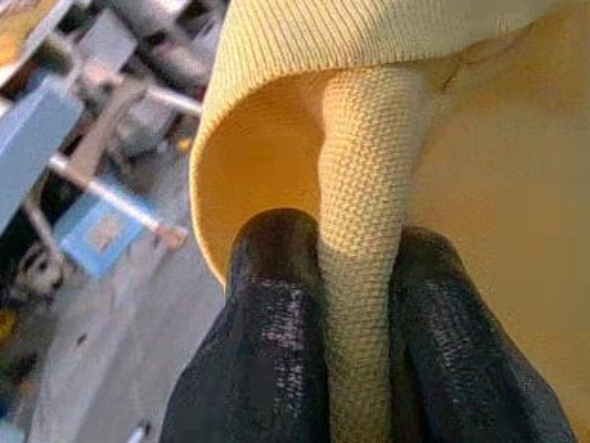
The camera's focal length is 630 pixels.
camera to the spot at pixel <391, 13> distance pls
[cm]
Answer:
8.4 cm
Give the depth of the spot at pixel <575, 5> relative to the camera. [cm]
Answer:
10.8 cm
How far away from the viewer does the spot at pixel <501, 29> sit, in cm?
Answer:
9.4 cm
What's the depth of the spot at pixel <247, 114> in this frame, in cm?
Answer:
9.4 cm
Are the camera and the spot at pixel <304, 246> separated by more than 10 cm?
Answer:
no
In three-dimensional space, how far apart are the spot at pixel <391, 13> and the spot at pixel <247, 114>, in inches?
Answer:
1.0 in
